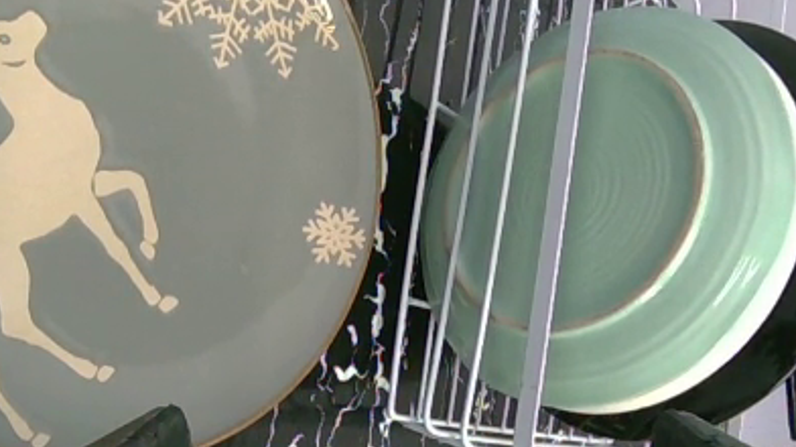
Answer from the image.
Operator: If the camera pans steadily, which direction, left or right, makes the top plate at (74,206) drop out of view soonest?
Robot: right
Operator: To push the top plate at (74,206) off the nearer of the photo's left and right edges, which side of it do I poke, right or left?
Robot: right
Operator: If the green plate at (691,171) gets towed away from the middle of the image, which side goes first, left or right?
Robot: right
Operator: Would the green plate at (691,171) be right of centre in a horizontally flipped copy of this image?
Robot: no
